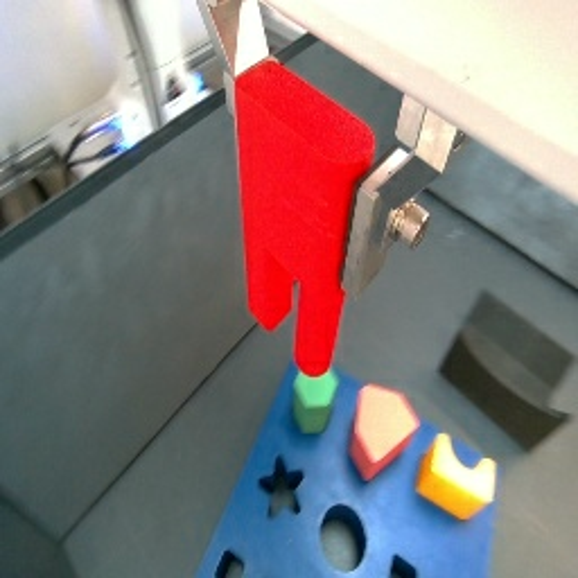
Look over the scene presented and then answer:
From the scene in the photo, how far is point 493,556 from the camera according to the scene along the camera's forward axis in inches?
14.10

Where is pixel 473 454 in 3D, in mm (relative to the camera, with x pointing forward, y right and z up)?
(358, 195, -125)

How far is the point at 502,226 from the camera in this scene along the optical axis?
1.810ft

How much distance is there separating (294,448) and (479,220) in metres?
0.423

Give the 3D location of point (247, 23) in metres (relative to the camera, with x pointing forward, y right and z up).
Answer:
(0.127, -0.013, 0.073)

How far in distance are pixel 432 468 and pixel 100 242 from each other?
372 millimetres

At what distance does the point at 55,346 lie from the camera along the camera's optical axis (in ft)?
1.183

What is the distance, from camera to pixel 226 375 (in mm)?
457

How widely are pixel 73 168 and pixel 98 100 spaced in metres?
0.208

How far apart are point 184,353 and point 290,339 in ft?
0.460

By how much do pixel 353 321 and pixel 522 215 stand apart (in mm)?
299

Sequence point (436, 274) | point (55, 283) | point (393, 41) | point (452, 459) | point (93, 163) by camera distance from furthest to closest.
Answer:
point (93, 163)
point (436, 274)
point (55, 283)
point (452, 459)
point (393, 41)

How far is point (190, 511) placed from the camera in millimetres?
381

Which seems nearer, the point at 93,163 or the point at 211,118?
the point at 211,118

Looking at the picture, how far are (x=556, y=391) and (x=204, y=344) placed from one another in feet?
1.460

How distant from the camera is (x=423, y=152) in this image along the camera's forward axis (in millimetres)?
97

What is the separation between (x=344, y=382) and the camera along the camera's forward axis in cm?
39.7

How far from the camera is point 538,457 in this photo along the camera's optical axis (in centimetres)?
40.4

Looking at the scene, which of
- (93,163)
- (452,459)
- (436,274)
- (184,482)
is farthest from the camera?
(93,163)

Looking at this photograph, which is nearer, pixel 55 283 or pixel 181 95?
pixel 55 283

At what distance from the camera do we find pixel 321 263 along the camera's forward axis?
13.6 centimetres

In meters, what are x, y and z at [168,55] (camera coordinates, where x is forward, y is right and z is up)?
(0.539, -0.175, 0.272)

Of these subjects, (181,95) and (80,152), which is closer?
(181,95)
